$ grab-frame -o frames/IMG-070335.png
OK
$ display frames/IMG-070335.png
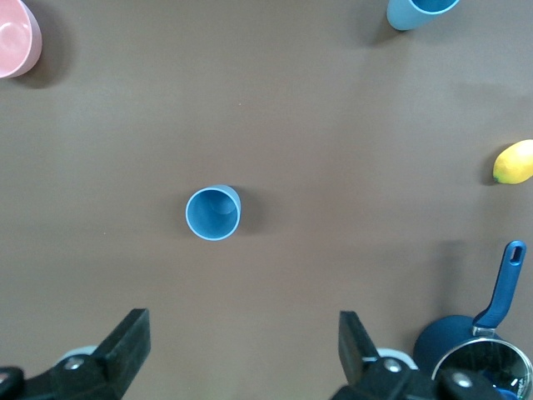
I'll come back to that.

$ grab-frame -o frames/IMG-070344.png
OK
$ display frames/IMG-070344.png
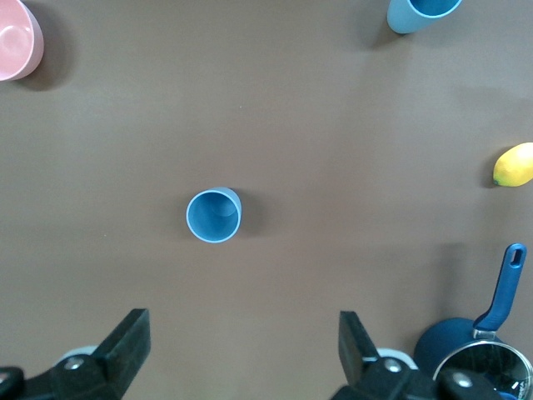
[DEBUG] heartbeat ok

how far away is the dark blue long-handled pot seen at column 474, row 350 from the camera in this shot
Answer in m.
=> 0.522 metres
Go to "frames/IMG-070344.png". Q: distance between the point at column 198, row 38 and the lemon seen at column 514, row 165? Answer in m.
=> 0.544 metres
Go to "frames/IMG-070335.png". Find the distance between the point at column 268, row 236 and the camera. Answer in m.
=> 0.578 metres
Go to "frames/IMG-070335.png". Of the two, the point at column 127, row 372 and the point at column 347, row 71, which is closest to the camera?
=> the point at column 127, row 372
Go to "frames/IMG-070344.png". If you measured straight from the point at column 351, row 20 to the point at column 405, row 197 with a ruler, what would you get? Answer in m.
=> 0.307 metres
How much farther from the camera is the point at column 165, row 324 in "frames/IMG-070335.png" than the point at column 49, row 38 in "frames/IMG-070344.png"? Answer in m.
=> 0.097 metres
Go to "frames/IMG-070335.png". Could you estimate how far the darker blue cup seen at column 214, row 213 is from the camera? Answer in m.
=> 0.561 metres
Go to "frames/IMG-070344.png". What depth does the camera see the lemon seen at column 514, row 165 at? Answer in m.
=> 0.506 metres
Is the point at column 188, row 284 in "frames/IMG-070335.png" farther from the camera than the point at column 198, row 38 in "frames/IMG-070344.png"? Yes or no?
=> yes
